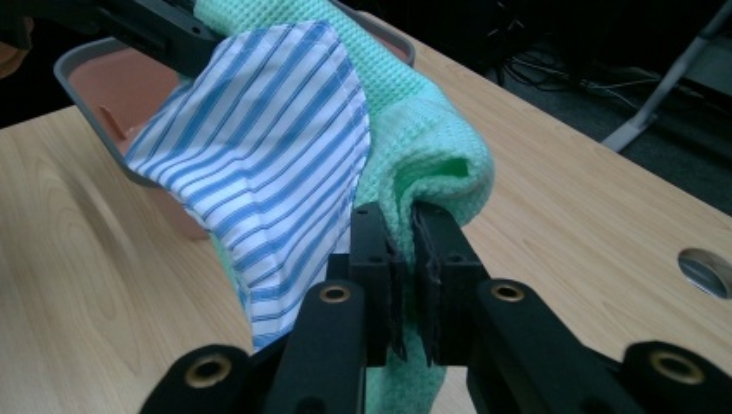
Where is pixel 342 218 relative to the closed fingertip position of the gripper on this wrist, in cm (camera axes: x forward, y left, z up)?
(0.3, 1.6, 0.3)

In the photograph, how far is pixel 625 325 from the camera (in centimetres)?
28.5

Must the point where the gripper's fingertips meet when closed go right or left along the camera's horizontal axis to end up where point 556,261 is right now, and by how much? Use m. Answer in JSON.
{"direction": "right", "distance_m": 0.155}

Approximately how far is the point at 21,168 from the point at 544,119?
1.806 feet

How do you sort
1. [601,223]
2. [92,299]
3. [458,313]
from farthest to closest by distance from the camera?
[601,223]
[92,299]
[458,313]

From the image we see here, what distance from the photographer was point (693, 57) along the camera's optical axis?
4.102ft

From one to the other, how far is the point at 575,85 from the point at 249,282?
1.792 meters

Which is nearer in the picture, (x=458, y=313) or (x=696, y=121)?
(x=458, y=313)

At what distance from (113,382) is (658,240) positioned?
1.470 ft

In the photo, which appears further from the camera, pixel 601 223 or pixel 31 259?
pixel 601 223

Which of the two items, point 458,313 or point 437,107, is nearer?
point 458,313

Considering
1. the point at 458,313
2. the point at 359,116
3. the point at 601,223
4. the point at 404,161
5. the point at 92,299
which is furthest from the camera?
the point at 601,223

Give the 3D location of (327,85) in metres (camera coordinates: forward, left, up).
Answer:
(0.131, 0.013, 0.042)

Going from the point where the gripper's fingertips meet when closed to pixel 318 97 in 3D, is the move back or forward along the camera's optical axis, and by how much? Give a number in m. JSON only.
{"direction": "forward", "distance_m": 0.019}

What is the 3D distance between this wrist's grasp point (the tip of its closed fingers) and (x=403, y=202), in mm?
15

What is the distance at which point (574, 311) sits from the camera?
29.0cm

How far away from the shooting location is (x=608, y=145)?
4.659ft

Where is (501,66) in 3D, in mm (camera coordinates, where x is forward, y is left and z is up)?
(1769, -644, 664)

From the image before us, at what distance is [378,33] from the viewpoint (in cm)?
38.3

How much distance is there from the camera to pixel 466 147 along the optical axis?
0.315 ft

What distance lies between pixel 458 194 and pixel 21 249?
362 mm

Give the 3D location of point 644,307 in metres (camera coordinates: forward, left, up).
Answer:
(0.296, -0.222, -0.081)

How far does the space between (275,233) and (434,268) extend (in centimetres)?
6.4

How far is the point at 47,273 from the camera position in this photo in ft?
0.939

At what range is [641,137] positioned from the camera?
58.89 inches

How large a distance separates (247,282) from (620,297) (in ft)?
1.014

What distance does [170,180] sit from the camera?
13.2 cm
